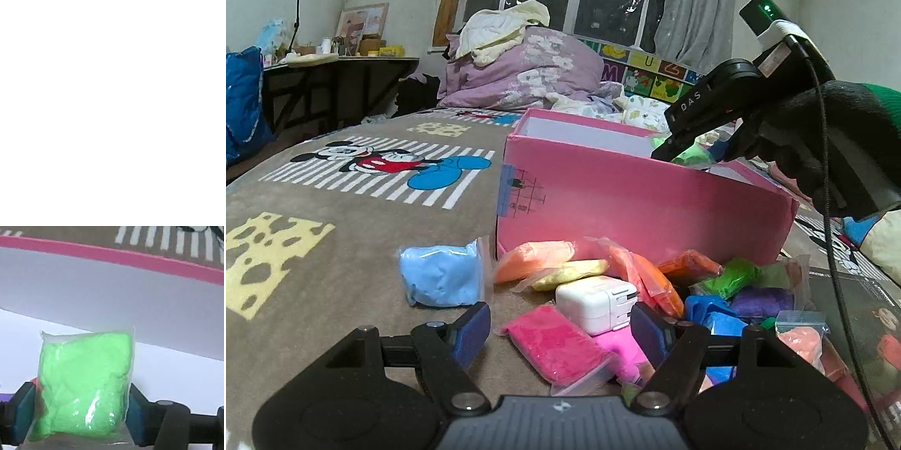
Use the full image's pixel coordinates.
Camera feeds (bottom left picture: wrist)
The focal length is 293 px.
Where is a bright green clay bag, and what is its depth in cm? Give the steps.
Pixel: (88, 379)
Edges: (38, 380), (129, 392)
Apparent span = sqrt((129 - 38)^2 + (392 - 380)^2) = 92 px
Physical span: about 4.0 cm
Distance from the camera = focal length * physical span / apparent span = 293 * 4.0 / 92 = 12.7 cm
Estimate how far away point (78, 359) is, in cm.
12.9
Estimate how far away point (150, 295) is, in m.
0.25
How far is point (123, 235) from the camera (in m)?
0.45
